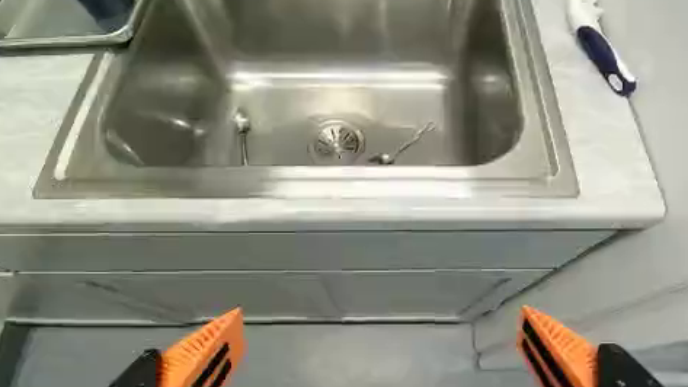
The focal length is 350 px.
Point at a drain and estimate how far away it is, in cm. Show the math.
Location: (341, 143)
Endpoints: (313, 142), (364, 142)
Size in the image = 364 − 313 = 51 px
Real size ≈ 10.1 cm
Depth = focal length × real size ÷ size in the image = 350 × 10.1 ÷ 51 = 69.3 cm
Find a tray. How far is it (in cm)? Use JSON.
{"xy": [37, 15], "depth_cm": 51.7}
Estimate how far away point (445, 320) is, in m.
1.11
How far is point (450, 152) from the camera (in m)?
0.66
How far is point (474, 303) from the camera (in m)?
0.86
